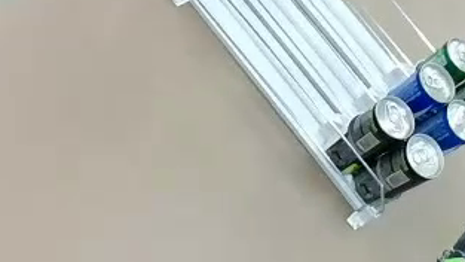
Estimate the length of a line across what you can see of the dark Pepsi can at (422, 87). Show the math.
Physical size ~ 5.1 cm
Endpoints: (411, 75), (442, 108)
Size in the image = sqrt((442 - 411)**2 + (108 - 75)**2) = 45 px
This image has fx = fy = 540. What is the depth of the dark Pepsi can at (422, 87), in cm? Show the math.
Distance from the camera = focal length * physical size / size in the image = 540 * 5.1 / 45 = 61.2 cm
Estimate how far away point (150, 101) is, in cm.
61.3
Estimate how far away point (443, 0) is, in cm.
89.0
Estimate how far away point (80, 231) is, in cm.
52.9
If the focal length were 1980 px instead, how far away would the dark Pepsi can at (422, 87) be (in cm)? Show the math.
Distance from the camera = focal length * physical size / size in the image = 1980 * 5.1 / 45 = 224.4 cm
